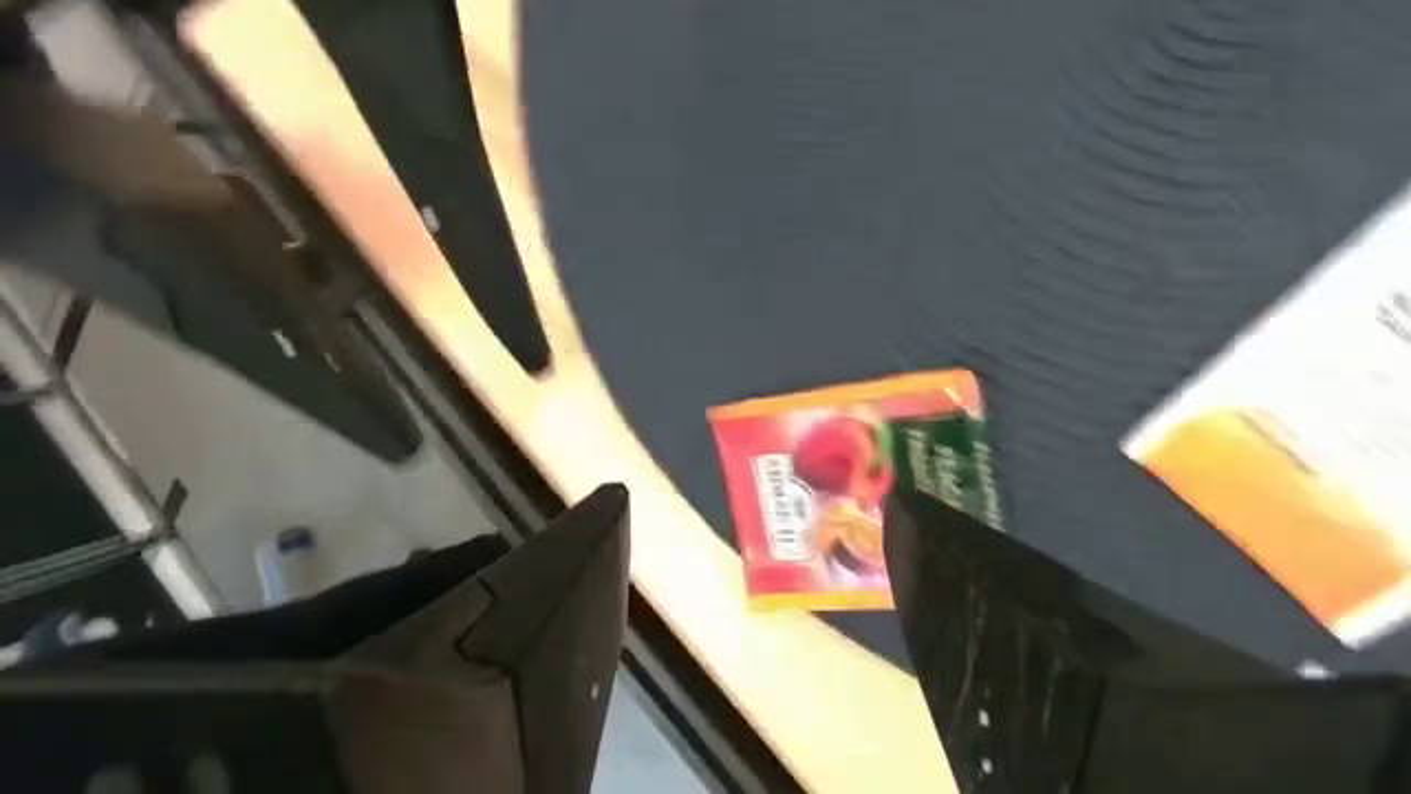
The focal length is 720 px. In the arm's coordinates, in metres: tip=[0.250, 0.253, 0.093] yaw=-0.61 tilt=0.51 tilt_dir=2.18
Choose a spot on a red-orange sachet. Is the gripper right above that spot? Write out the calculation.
Red-orange sachet: at (849, 512)
Where the gripper would land: (910, 403)
Offset right in the image ≈ -0.015 m
Offset up in the image ≈ -0.033 m
Image right, in the arm's axes = (cos(yaw), sin(yaw)) = (cos(-0.61), sin(-0.61)) = (0.820, -0.573)
Image up, in the arm's axes = (-sin(yaw), cos(yaw)) = (0.573, 0.820)
Move = offset right × image right + offset up × image up = -0.015 × (0.820, -0.573) + (-0.033) × (0.573, 0.820) = (-0.031, -0.018) m
Target = tip + move = (0.250, 0.253) + (-0.031, -0.018) = (0.219, 0.235) m
Length of the move = √((-0.031)² + (-0.018)²) = 0.036 m
Lined up (within 0.02 m)? 0.036 ≥ 0.02, so no
